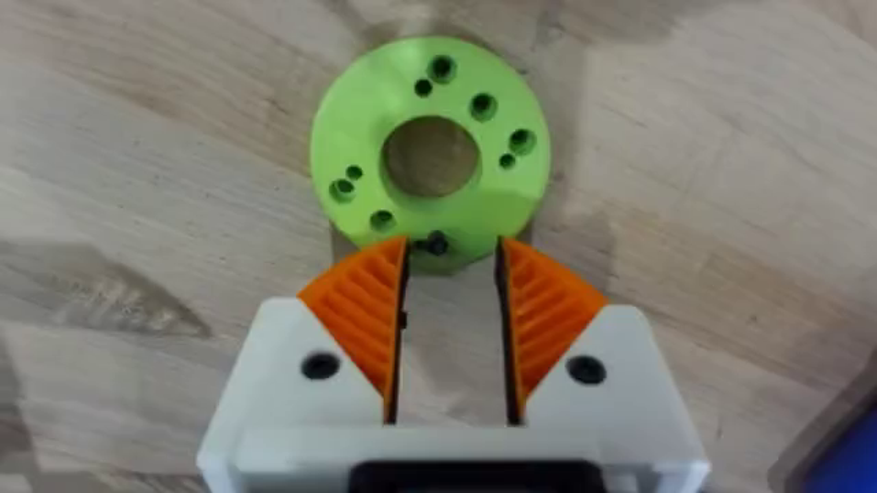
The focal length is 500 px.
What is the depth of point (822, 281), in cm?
23.7
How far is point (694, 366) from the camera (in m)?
0.256
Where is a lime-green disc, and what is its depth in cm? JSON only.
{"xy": [428, 76], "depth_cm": 18.5}
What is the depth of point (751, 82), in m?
0.198
